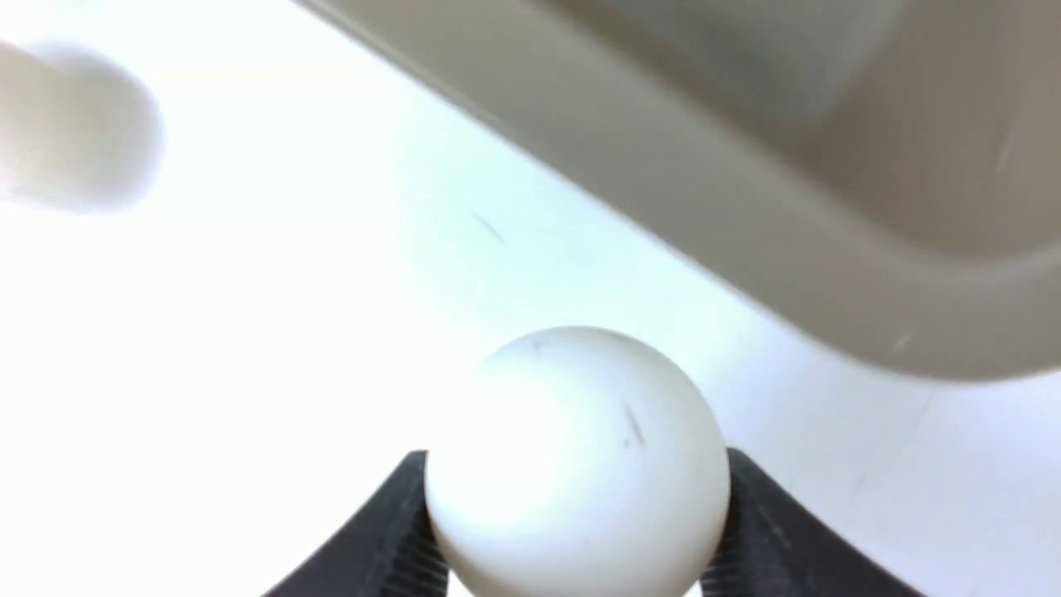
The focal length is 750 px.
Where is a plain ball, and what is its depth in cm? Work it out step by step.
Location: (576, 475)
Edges: (427, 462), (727, 462)
Size in the image = 727 - 427 = 300 px
Physical size ≈ 3.8 cm
Distance from the camera = focal length · physical size / size in the image = 750 · 3.8 / 300 = 9.5 cm
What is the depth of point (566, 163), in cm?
17.5
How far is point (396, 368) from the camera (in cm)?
19.0
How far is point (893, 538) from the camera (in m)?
0.188
